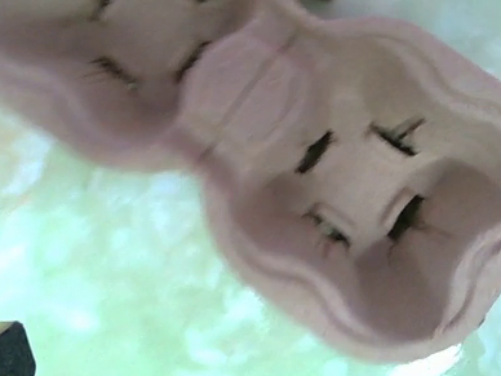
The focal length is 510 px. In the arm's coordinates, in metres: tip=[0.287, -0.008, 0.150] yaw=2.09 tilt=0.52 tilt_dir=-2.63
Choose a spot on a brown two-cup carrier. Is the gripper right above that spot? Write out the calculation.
Brown two-cup carrier: at (265, 104)
Spot straight below the gripper: (275, 273)
Offset right in the image: about -0.003 m
Offset up in the image: about 0.056 m
Image right, in the arm's axes = (cos(yaw), sin(yaw)) = (cos(2.09), sin(2.09)) = (-0.496, 0.868)
Image up, in the arm's axes = (-sin(yaw), cos(yaw)) = (-0.868, -0.496)
Move = offset right * image right + offset up * image up = -0.003 * (-0.496, 0.868) + 0.056 * (-0.868, -0.496) = (-0.047, -0.030) m
New position = tip + move = (0.287, -0.008) + (-0.047, -0.030) = (0.240, -0.038) m
Distance to move = sqrt((-0.047)^2 + (-0.030)^2) = 0.056 m
Lined up (within 0.02 m)? 0.056 >= 0.02, so no
